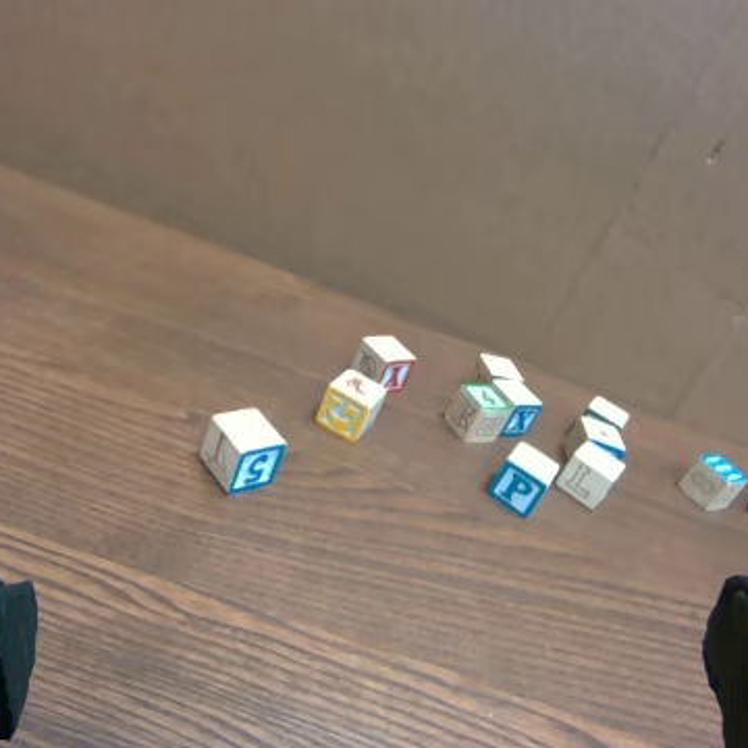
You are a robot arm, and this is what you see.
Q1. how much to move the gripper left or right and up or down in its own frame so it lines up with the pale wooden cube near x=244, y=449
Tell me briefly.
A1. You'd move 50 mm left and 111 mm down.

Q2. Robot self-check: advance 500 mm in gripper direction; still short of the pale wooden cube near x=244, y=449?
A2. nope

